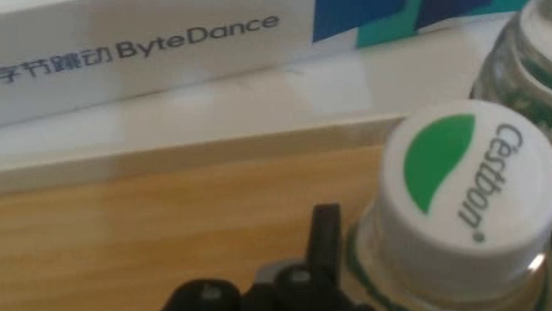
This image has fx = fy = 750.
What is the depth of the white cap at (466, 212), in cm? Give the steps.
True size ≈ 4.0 cm
Endpoints: (453, 297), (484, 102)
Size in pixels = √((484 − 453)² + (297 − 102)²) = 197 px
Distance = focal length × true size ÷ size in pixels = 750 × 4.0 ÷ 197 = 15.2 cm
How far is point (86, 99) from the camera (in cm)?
36.3
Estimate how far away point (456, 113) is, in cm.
15.2
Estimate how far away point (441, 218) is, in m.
0.14
